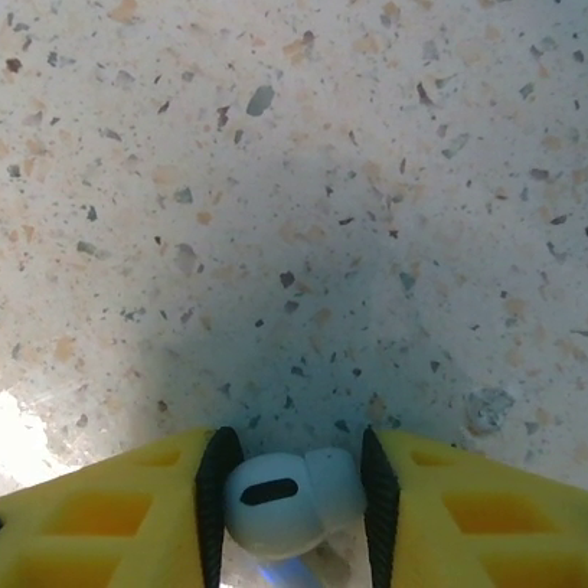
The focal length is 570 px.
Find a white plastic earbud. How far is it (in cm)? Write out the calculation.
Location: (288, 500)
Opposite edges: (289, 454), (301, 553)
Size in the image = √((301 − 289)² + (553 − 454)²) = 100 px
Real size ≈ 1.5 cm
Depth = focal length × real size / size in the image = 570 × 1.5 / 100 = 8.6 cm
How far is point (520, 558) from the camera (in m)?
0.057
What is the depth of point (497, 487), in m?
0.069
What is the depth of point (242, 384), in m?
0.094
